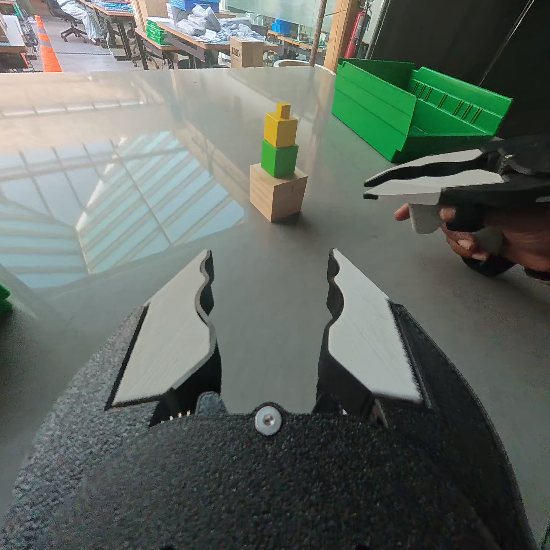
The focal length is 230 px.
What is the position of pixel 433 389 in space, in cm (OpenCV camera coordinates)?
(4.3, 3.1, 6.3)

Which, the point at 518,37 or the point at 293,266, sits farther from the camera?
the point at 518,37

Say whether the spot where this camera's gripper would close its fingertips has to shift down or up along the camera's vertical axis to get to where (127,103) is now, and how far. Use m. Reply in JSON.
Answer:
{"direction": "up", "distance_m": 0.355}

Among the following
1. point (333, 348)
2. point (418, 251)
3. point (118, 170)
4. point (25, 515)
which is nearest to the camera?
point (25, 515)

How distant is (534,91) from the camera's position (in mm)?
2093

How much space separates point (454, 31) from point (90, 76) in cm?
164.9

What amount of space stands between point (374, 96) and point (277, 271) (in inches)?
16.51

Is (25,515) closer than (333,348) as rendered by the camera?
Yes

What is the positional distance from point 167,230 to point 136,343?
0.220 metres

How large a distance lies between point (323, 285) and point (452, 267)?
16.3cm

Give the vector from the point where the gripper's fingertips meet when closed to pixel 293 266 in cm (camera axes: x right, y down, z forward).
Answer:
(2.0, 0.5, 9.6)

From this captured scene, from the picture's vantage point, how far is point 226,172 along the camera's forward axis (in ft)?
1.176

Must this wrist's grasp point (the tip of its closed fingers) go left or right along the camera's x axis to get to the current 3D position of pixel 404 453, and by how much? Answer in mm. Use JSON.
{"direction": "right", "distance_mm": 26}

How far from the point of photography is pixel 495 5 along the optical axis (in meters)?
1.278

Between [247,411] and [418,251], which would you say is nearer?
[247,411]

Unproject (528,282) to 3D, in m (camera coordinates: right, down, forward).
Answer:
(0.294, 0.008, 0.267)

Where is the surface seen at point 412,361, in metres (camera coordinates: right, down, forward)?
(0.042, 0.026, 0.070)

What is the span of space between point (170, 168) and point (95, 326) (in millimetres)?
260

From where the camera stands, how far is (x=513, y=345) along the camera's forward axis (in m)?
0.212

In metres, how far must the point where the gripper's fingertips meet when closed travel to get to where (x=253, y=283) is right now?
0.084

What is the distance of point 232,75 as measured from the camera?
730mm

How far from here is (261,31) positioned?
2.333 meters

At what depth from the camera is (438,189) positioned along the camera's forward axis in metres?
0.194

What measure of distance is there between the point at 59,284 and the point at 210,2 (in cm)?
337.7

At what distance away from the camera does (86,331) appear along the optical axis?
184mm

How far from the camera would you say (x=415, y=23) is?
0.924m

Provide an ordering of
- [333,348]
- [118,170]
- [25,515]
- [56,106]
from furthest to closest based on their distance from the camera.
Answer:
1. [56,106]
2. [118,170]
3. [333,348]
4. [25,515]
